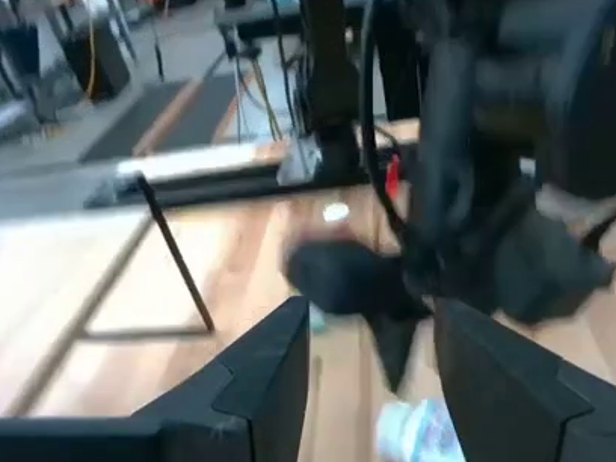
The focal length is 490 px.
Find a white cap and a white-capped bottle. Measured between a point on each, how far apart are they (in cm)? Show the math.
White cap: at (396, 409), depth ≈ 34.2 cm
White-capped bottle: at (417, 440), depth ≈ 31.1 cm
Offset across the image ≈ 1.3 cm
Depth offset = 34.2 − 31.1 = 3.1 cm
Total distance = √(offset across the image² + depth offset²) = √(1.3² + 3.1²) = 3.4 cm
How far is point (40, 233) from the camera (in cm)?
39.5
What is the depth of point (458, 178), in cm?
23.2
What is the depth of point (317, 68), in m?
0.54
